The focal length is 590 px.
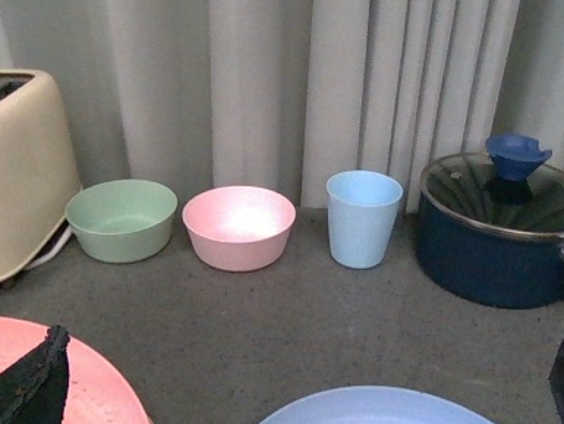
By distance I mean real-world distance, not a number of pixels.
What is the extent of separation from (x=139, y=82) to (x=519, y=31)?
0.401 m

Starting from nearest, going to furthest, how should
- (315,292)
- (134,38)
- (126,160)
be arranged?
(315,292) → (134,38) → (126,160)

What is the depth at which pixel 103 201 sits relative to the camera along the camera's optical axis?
650mm

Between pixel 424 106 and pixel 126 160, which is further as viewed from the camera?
pixel 126 160

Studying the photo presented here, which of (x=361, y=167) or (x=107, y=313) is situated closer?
(x=107, y=313)

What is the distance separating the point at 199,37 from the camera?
2.083ft

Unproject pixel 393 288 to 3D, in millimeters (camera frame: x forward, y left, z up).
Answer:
(571, -108, -74)

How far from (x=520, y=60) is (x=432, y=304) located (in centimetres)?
27.9

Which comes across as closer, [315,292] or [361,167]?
[315,292]

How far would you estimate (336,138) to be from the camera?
2.139ft

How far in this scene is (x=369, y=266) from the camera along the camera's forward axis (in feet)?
1.950

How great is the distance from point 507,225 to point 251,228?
263 mm

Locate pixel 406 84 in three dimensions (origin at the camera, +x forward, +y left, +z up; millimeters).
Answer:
(614, -129, 132)

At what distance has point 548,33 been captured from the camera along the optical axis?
60.6 cm

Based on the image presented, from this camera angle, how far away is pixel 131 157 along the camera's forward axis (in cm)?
69.0

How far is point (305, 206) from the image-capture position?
2.345 feet

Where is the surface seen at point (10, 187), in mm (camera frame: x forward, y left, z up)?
(533, 253, 23)

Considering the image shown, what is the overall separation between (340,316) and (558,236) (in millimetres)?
199

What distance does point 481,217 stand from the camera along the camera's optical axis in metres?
0.523

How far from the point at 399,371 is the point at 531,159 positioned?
8.88 inches

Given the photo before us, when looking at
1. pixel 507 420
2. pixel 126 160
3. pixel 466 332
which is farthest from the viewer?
pixel 126 160

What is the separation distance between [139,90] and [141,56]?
0.038m

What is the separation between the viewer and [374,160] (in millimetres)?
665
